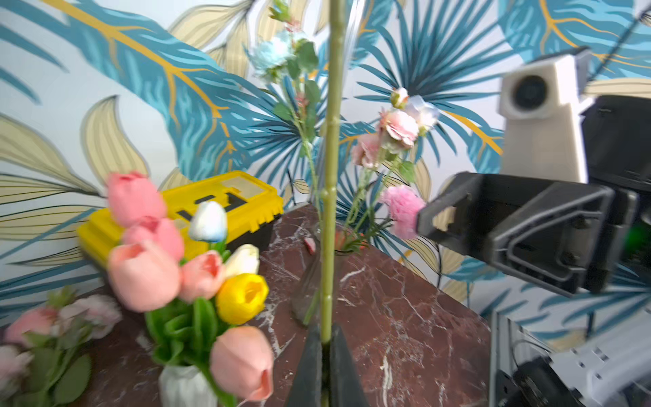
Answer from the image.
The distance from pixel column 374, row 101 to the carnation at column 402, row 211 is 596 millimeters.
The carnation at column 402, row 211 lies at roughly 291 millimeters from the camera.
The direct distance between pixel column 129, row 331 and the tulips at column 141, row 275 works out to 409 millimeters.
